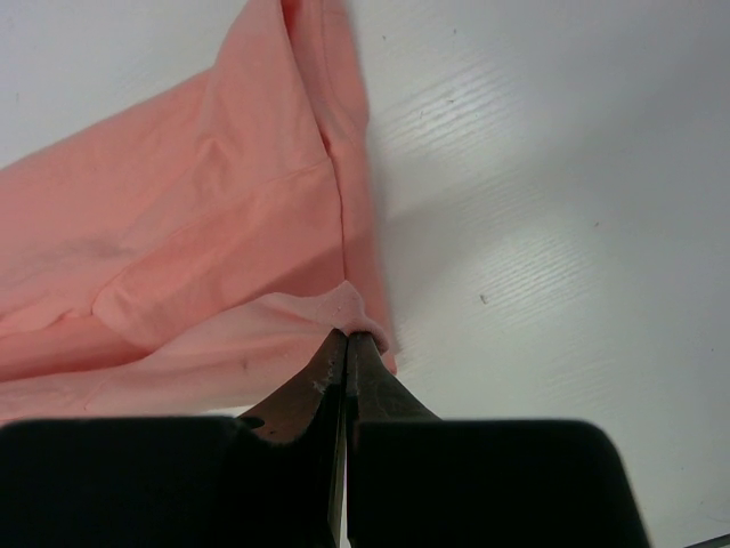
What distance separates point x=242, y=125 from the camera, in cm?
27.2 cm
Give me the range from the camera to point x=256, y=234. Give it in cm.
29.3 cm
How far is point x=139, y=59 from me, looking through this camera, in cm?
28.4 cm
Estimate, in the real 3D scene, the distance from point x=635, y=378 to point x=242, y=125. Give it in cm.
30.5 cm
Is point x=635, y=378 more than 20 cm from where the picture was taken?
yes
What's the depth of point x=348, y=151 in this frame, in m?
0.264 m
